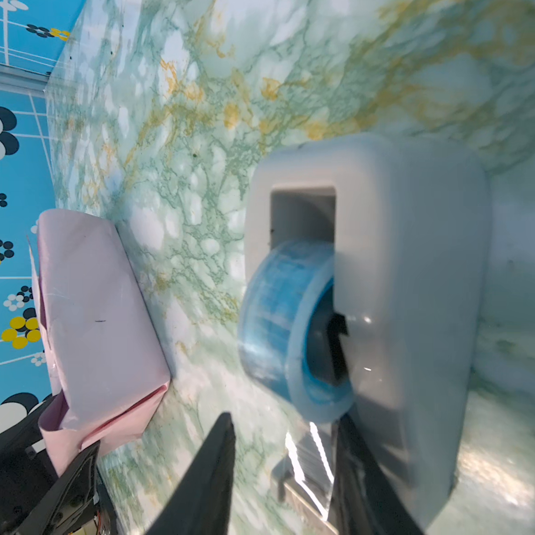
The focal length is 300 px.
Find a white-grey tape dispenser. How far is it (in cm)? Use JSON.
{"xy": [369, 208], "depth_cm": 6.3}
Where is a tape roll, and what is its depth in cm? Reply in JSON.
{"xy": [293, 280], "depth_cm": 7.1}
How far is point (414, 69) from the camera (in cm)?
10.0
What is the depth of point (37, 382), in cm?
76.1
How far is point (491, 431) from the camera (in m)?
0.094
